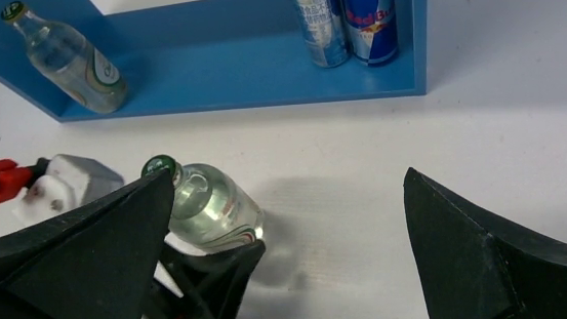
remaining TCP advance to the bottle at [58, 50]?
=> 280 mm in the pointing direction.
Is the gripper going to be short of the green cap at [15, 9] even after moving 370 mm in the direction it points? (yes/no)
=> No.
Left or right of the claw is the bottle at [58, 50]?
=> It's left for the bottle at [58, 50].
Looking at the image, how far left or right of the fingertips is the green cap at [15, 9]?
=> Probably 295 mm left.
